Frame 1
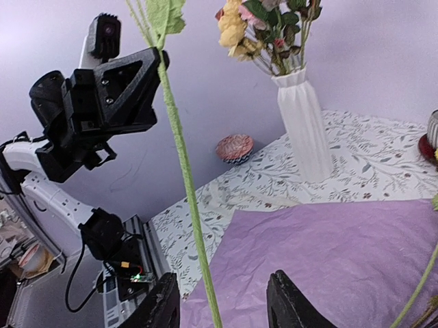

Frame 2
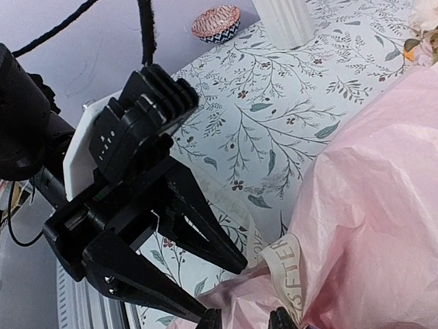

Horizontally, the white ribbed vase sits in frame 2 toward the right.
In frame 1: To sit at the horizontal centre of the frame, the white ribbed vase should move left.
